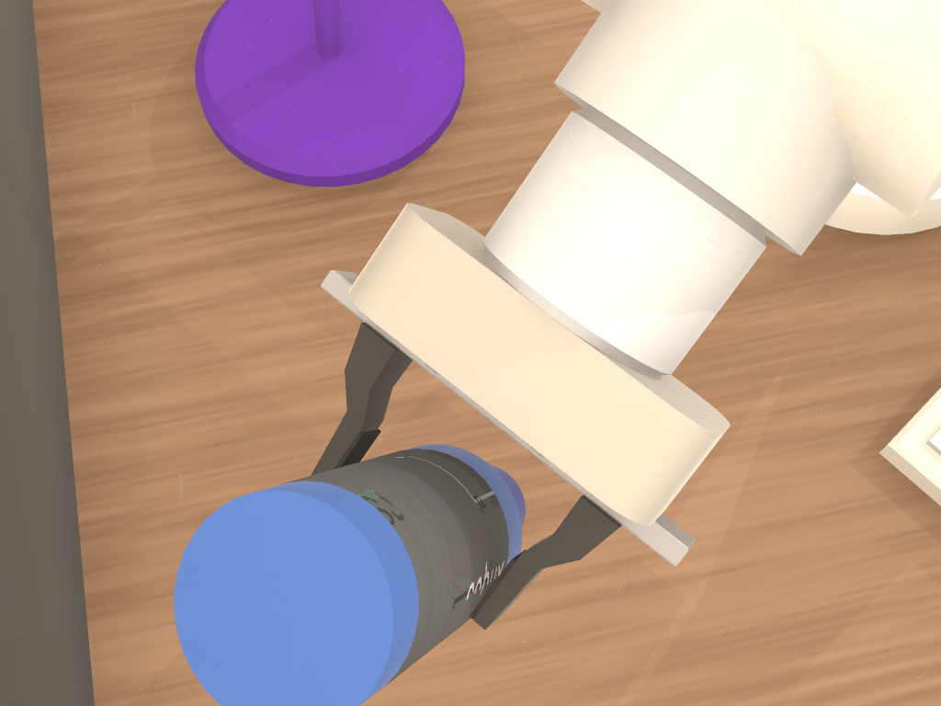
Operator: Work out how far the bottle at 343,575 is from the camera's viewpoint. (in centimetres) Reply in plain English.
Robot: Close to 23.8 centimeters.
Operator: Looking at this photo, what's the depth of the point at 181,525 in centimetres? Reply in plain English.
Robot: Its depth is about 42.6 centimeters.
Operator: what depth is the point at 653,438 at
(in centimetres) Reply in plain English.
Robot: That's 26.5 centimeters.
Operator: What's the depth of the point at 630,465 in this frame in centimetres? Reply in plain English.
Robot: Estimated at 26.6 centimeters.
